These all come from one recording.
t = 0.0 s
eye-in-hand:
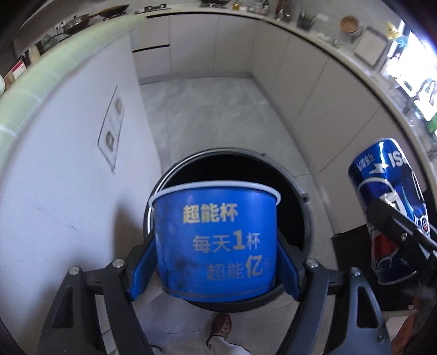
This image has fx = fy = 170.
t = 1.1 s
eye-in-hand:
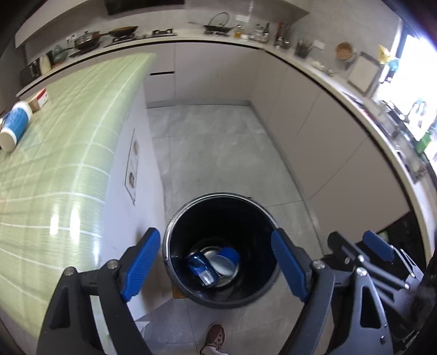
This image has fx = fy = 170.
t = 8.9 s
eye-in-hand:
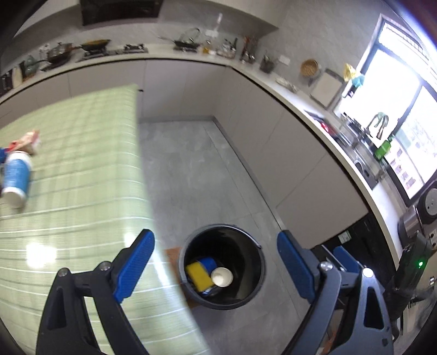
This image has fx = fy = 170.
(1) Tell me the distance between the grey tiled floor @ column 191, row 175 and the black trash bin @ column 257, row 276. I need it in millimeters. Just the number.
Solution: 1117
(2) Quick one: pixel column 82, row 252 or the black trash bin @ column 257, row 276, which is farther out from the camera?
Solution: black trash bin @ column 257, row 276
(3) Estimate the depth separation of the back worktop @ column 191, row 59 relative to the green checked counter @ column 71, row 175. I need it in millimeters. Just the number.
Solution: 1040
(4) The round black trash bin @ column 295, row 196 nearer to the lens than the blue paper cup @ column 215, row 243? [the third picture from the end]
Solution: No.
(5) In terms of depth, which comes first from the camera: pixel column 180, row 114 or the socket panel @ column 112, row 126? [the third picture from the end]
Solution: socket panel @ column 112, row 126
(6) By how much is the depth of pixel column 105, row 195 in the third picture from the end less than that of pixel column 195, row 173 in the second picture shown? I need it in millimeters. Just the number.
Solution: 999
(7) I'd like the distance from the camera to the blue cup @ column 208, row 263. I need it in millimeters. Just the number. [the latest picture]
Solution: 545
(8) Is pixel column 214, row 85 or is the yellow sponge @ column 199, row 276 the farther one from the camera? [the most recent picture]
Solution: pixel column 214, row 85
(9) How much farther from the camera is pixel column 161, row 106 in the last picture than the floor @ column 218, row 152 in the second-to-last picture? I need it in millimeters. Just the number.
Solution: 230
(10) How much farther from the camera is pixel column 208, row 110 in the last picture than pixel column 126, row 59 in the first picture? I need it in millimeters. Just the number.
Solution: 1539
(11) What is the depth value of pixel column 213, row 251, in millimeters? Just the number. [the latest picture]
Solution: 584
